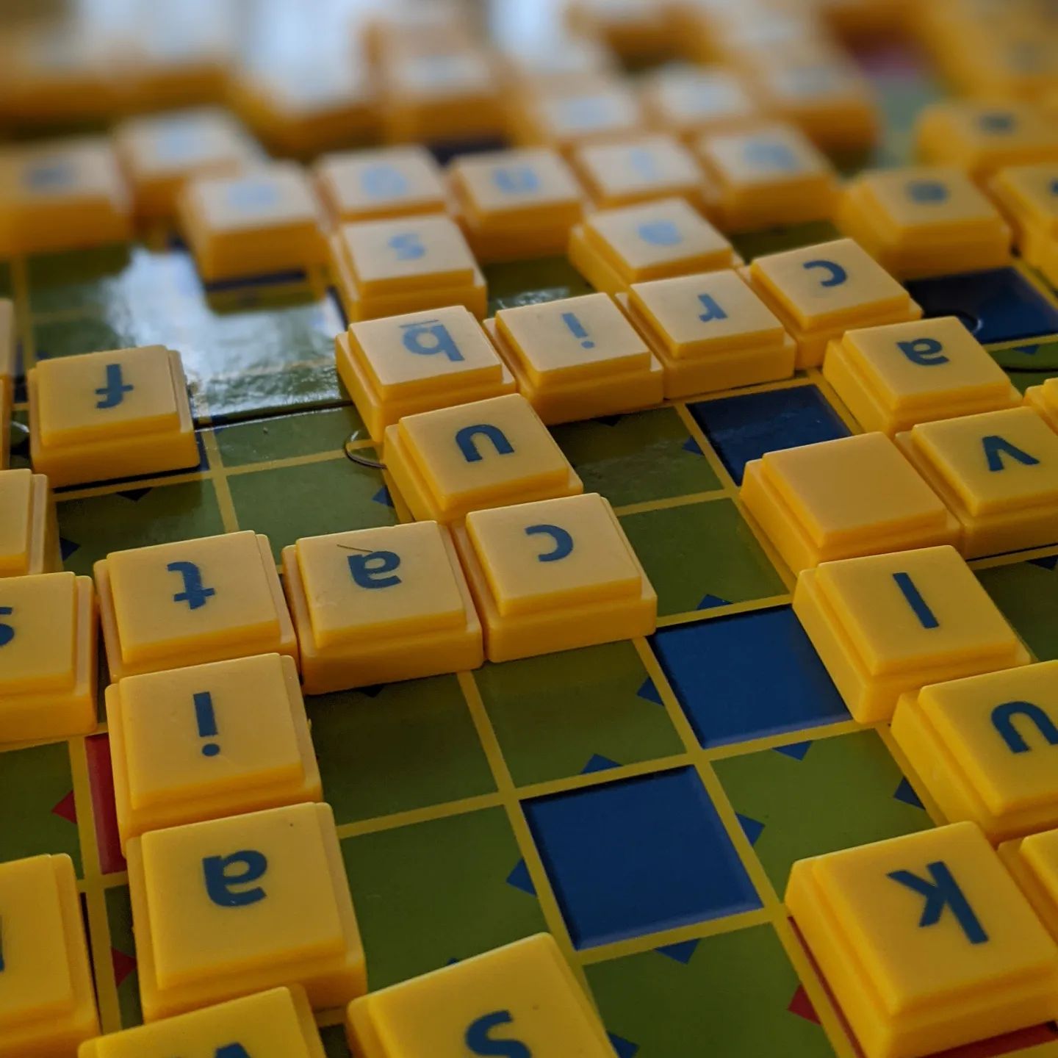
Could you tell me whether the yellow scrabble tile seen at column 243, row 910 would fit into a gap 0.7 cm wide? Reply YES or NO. NO
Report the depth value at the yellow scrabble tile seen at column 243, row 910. 17.4 cm or so.
